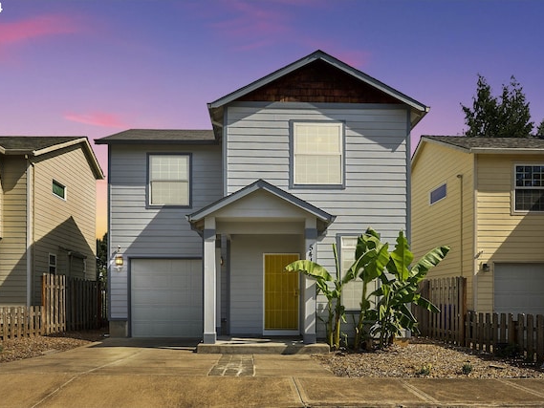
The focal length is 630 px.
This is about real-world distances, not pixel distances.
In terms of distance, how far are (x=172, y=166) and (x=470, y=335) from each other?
9.37 meters

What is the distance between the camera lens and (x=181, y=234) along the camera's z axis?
59.7 feet

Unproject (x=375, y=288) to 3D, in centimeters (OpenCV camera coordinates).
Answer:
(260, 212, 1591)

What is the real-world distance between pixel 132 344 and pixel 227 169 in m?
5.04

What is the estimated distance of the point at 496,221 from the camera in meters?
19.0

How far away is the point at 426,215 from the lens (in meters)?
24.1

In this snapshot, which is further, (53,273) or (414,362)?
(53,273)

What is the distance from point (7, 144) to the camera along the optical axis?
19.3 m

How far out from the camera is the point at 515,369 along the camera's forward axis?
11.8m

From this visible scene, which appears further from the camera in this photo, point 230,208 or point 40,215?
point 40,215

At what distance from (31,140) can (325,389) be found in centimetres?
1490

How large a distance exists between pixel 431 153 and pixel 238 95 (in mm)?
10098

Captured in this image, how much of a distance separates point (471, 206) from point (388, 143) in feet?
14.2

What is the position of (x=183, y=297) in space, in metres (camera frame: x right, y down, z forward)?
(-2.60, 2.74, 18.38)

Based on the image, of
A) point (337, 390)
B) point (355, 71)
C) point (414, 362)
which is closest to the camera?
point (337, 390)

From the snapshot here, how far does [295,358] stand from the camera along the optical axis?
1317 cm

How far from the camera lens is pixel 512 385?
10264 mm

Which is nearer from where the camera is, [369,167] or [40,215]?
[369,167]

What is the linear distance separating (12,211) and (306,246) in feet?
31.5

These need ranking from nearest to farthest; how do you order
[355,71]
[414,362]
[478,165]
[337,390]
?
[337,390] → [414,362] → [355,71] → [478,165]

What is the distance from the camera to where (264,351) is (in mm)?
13866

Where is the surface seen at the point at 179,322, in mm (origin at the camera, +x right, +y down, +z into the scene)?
(-2701, 3452, 18314)

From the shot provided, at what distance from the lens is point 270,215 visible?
14.3m
